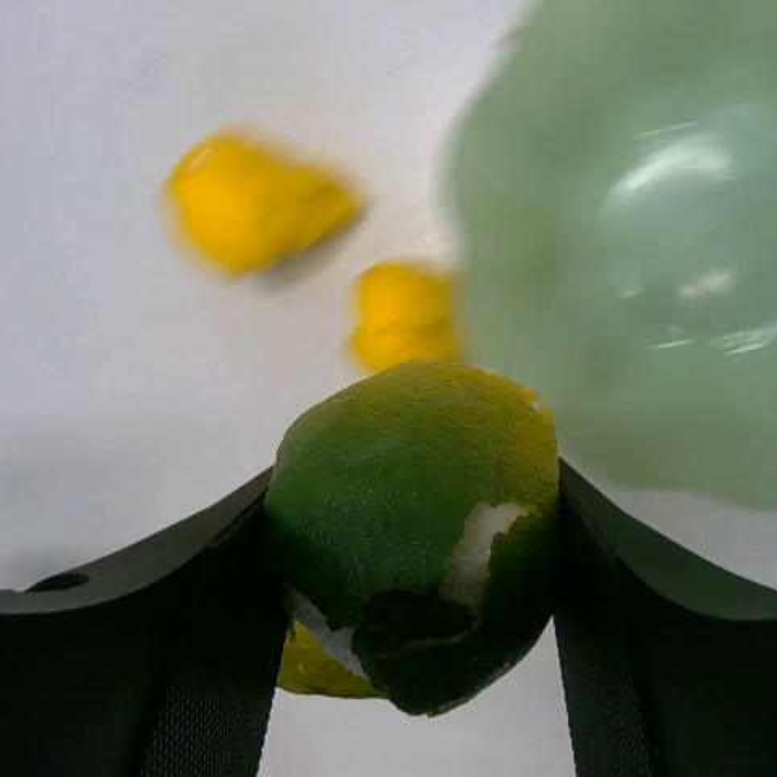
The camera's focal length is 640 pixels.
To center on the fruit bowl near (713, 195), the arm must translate right.
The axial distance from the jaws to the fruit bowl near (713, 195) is 0.171m.
